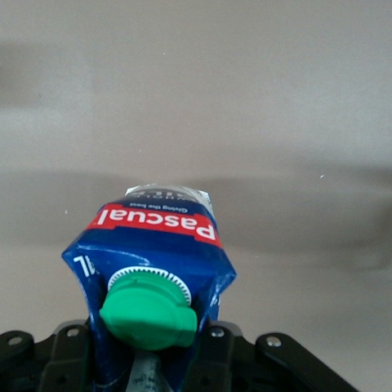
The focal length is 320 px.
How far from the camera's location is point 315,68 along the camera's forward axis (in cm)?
40.0

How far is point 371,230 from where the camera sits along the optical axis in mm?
453

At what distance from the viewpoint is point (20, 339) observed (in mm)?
104

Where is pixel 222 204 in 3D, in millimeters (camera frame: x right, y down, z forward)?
(35, 12, 428)

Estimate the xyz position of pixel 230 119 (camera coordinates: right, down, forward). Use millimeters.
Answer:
(43, -96, 405)

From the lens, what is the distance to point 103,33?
37.1cm

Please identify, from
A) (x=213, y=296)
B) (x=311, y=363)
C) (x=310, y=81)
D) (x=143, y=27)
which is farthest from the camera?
(x=310, y=81)

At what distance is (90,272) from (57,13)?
1.203ft

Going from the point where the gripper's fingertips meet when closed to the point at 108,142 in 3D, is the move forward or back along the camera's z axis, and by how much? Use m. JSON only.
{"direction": "forward", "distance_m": 0.236}

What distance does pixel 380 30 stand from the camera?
39.7 cm

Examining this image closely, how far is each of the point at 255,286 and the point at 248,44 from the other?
1.052ft

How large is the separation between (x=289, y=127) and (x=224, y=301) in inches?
10.11

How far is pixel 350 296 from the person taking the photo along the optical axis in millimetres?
474

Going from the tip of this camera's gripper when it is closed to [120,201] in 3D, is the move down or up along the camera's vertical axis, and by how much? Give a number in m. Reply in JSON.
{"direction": "up", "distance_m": 0.061}

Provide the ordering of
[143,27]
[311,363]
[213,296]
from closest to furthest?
[311,363] → [213,296] → [143,27]

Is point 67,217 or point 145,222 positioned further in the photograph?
point 67,217

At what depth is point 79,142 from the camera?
1.298 ft

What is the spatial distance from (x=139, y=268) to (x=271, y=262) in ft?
1.190

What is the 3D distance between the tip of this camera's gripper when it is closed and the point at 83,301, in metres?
0.328

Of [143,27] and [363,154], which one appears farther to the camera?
[363,154]

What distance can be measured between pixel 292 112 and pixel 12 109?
1.153 feet

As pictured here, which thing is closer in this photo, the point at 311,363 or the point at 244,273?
the point at 311,363

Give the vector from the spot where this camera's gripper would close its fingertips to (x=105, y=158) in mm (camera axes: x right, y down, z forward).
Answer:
(-94, -112, 241)

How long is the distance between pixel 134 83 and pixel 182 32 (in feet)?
0.266

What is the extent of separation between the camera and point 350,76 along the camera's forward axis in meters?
0.405

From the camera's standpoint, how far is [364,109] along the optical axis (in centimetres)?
41.6

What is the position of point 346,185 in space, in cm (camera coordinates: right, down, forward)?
(20.0, -1.3, 43.5)
